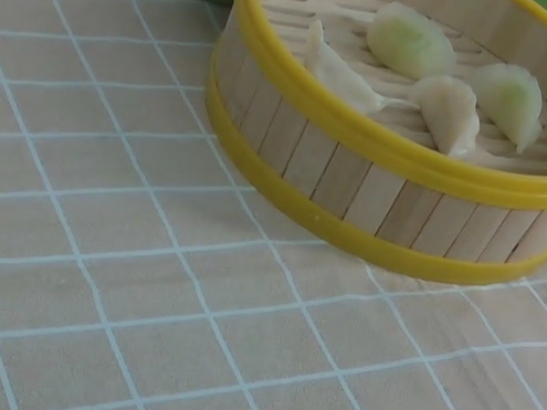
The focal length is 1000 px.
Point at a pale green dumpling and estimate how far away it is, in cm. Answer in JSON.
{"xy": [410, 44], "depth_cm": 59.2}
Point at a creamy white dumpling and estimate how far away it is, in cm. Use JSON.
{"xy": [503, 83], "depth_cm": 56.7}
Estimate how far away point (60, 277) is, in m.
0.42
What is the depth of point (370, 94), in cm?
55.5
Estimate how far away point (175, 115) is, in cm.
53.3
